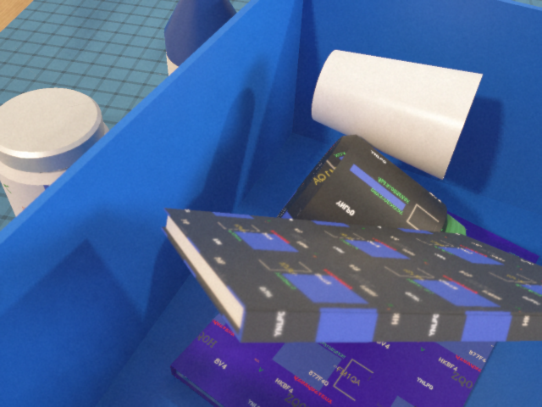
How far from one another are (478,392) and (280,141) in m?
0.263

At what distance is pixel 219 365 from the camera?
0.355m

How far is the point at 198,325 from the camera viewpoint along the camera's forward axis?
388mm

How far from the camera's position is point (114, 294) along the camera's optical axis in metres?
0.320

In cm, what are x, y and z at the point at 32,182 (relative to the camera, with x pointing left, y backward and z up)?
(13.4, -31.6, 1.2)

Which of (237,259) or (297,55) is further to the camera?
(297,55)

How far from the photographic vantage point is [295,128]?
0.529 meters

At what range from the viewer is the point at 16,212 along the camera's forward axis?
34.6 centimetres

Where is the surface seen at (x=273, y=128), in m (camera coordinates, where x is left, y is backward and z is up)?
(-0.002, -0.479, 0.064)

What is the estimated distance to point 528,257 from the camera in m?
0.424

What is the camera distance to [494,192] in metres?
0.479

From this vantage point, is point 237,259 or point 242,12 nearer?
point 237,259

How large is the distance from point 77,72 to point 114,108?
0.257 ft

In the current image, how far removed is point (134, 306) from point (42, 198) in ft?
0.427

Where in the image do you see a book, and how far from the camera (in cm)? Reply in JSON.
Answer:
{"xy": [355, 281], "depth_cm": 19.5}

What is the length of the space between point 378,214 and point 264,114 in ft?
0.534

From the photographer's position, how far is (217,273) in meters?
0.178

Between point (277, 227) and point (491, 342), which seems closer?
point (277, 227)
